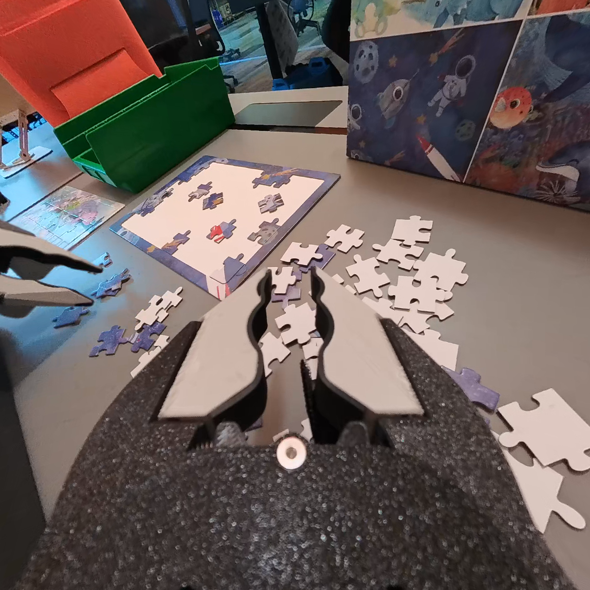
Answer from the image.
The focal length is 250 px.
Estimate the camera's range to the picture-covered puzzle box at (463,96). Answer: Roughly 21.1 cm.
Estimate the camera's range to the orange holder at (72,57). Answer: Roughly 51.3 cm.
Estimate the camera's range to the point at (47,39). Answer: Roughly 48.2 cm.
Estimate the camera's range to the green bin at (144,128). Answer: Roughly 41.1 cm.
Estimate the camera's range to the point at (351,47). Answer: Roughly 25.5 cm.
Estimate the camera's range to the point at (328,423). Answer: Roughly 15.5 cm.
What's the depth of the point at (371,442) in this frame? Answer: Roughly 6.6 cm.
